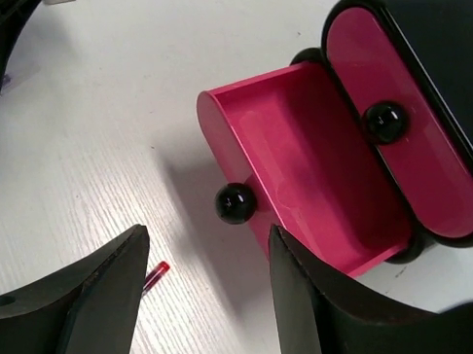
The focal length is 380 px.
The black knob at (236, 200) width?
29 millimetres
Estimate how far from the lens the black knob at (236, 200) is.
269 millimetres
